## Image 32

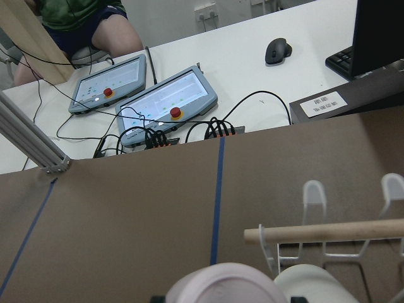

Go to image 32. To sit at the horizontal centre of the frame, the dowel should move left.
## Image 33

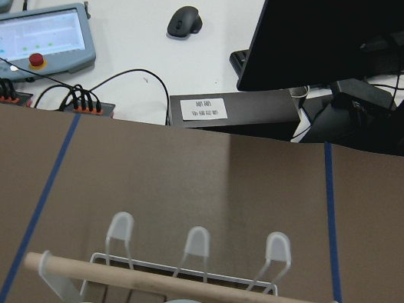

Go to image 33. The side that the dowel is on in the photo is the left.
